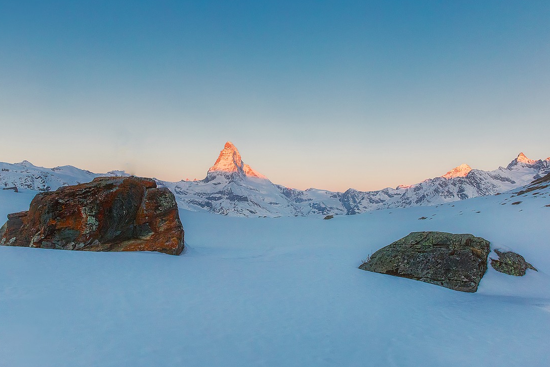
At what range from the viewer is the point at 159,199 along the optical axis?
15345mm

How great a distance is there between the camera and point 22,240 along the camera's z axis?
39.0ft

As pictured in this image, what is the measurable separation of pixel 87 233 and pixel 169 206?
4.45 metres

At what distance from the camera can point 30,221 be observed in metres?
12.4

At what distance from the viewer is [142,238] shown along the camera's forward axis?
14.1m

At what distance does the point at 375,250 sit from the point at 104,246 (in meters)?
16.8

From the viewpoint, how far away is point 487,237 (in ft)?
50.6

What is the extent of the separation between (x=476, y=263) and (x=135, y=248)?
1598 cm

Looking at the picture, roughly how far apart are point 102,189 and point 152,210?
9.51 feet

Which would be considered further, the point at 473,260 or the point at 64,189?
the point at 64,189

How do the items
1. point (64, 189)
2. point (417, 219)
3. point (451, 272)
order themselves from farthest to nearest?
point (417, 219) > point (64, 189) > point (451, 272)

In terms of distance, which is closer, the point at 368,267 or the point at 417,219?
the point at 368,267

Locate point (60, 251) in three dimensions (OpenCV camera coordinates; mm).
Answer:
(-8925, 2804, 10084)

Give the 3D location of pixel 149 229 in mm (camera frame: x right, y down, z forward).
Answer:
(-7330, 2646, 14443)

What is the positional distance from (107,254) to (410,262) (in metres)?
13.9

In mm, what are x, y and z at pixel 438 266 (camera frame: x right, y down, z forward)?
(6916, 3536, 11347)

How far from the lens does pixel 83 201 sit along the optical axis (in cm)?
1261

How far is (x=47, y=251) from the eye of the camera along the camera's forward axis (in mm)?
9739

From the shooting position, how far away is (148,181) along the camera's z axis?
52.9ft

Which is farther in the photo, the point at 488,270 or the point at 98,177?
the point at 98,177

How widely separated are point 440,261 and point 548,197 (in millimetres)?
14964

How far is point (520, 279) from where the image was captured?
36.0ft

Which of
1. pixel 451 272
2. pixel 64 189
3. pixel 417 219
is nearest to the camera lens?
pixel 451 272
